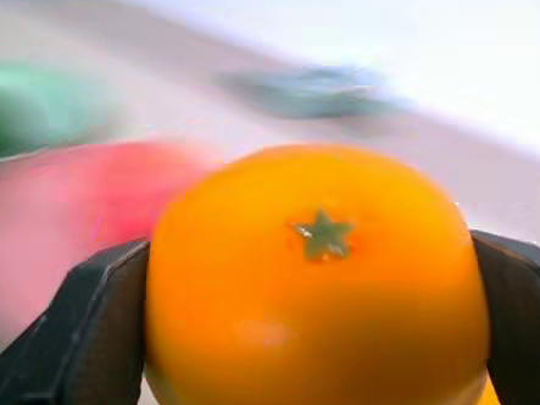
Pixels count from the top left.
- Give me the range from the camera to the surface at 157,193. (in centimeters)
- about 26.1 cm
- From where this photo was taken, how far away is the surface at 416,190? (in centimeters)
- about 9.1 cm
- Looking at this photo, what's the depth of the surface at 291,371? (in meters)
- about 0.071 m
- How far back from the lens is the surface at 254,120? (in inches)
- about 19.6 in
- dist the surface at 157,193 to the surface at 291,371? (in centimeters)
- about 20.3 cm
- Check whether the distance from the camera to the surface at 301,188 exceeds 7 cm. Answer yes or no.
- yes
